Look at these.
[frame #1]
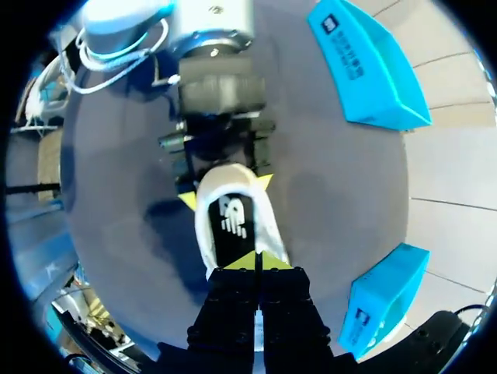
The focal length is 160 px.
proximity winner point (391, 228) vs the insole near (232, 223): the insole near (232, 223)
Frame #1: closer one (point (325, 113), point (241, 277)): point (241, 277)
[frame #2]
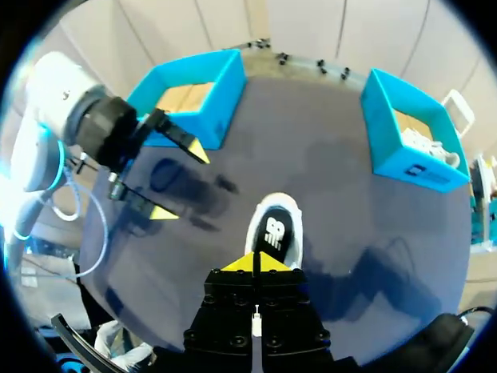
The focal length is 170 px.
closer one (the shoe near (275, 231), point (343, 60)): the shoe near (275, 231)
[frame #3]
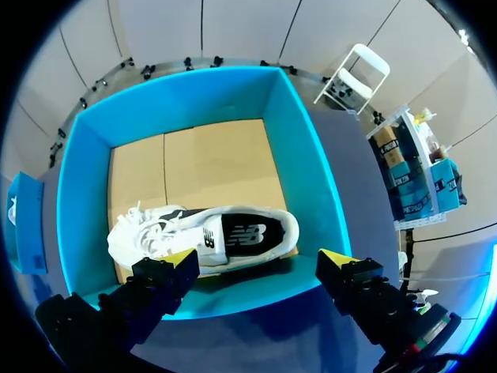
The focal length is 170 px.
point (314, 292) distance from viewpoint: 254 mm
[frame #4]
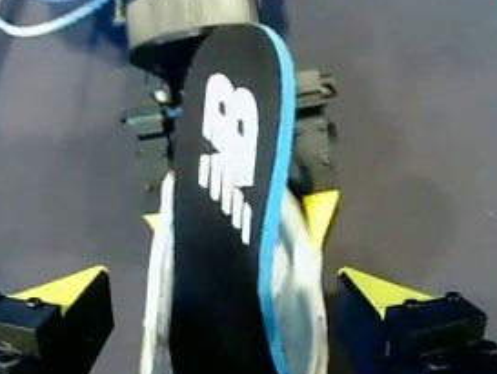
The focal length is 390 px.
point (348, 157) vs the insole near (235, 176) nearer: the insole near (235, 176)
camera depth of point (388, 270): 247 mm
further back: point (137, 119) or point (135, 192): point (135, 192)
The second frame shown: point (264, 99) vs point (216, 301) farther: point (264, 99)
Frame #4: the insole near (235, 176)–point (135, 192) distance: 187 mm
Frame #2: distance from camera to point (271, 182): 380 mm
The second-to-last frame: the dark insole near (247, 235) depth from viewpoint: 230 mm
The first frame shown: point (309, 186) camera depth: 282 mm
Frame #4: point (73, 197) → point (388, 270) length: 263 mm
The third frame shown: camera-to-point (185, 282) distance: 87 mm
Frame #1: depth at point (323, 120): 282 mm
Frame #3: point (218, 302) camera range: 131 mm
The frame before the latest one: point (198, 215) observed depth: 178 mm
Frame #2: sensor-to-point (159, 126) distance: 187 mm
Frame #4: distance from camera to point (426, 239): 246 mm
